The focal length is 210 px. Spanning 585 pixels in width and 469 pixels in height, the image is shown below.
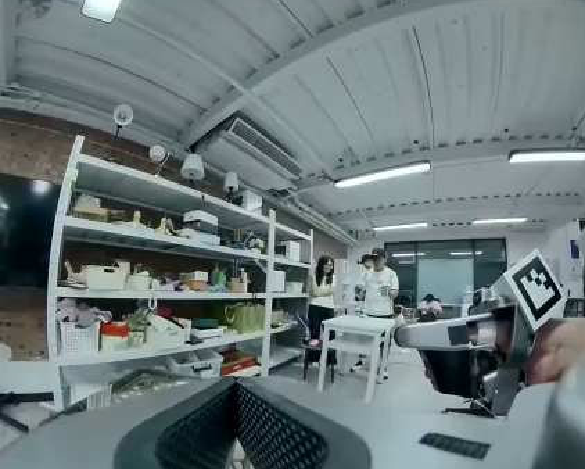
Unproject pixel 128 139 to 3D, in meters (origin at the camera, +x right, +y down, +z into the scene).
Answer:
(-1.570, -1.057, 1.665)

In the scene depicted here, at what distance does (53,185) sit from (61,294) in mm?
1097

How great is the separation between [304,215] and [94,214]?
3437mm

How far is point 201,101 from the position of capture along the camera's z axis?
1.848 meters

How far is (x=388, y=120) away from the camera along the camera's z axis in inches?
88.73

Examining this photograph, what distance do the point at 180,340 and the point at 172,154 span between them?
1964mm

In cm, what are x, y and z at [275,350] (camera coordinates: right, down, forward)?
(-18.3, 159.2, 261.9)

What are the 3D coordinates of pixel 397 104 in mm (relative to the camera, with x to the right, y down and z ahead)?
(1095, -1316, 2018)

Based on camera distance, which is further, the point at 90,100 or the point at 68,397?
the point at 90,100

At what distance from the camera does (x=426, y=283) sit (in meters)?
5.785

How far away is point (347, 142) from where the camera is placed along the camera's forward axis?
2.636 m

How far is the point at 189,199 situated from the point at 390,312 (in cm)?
268.5

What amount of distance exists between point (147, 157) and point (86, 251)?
1.163 meters

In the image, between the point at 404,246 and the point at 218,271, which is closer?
the point at 218,271

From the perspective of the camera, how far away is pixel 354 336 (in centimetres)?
222.4

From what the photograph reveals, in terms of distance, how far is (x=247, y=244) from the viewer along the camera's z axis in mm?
2317

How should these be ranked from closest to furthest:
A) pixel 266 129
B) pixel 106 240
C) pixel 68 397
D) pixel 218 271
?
pixel 68 397 → pixel 106 240 → pixel 218 271 → pixel 266 129

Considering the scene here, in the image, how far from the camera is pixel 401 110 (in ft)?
6.848

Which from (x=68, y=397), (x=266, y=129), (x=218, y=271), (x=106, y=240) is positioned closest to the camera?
(x=68, y=397)

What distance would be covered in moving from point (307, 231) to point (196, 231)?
3151 mm

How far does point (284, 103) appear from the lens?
204.1 cm

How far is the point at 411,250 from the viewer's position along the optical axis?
627.6cm

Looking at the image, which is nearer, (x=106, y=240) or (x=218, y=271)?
(x=106, y=240)
